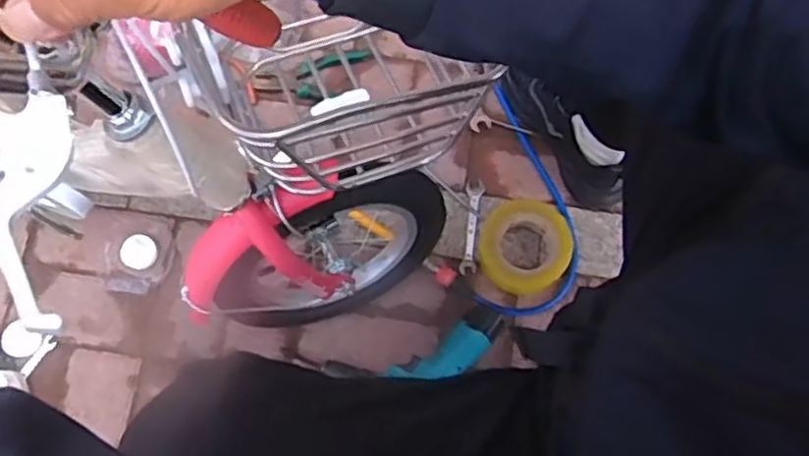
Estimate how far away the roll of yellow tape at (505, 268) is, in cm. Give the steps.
Edges: (524, 198), (524, 296)
Actual size parallel to the image plane: about 13.6 cm
Size in pixels = 296 - 198 = 98 px
Focal length: about 700 px
Depth = focal length * actual size / size in pixels = 700 * 13.6 / 98 = 97.1 cm
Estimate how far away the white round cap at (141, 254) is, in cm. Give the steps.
Edges: (118, 252), (158, 252)
Actual size parallel to the image plane: about 5.5 cm
Size in pixels = 158 - 118 = 40 px
Depth = focal length * actual size / size in pixels = 700 * 5.5 / 40 = 96.2 cm
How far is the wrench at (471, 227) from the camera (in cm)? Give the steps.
Edges: (476, 181), (467, 274)
Actual size parallel to the image plane: about 13.5 cm
Size in pixels = sqrt((476 - 467)^2 + (274 - 181)^2) = 93 px
Depth = focal length * actual size / size in pixels = 700 * 13.5 / 93 = 101.6 cm
